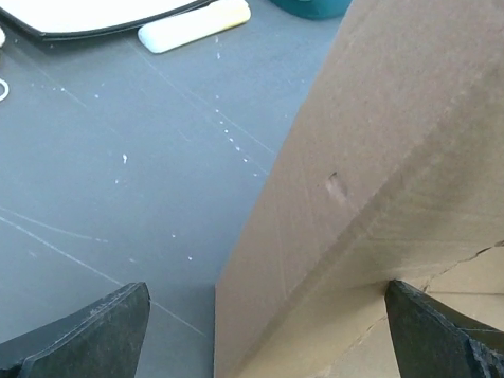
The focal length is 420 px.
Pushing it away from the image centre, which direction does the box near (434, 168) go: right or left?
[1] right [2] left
[1]
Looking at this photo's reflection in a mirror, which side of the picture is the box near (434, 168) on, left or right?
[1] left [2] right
[1]
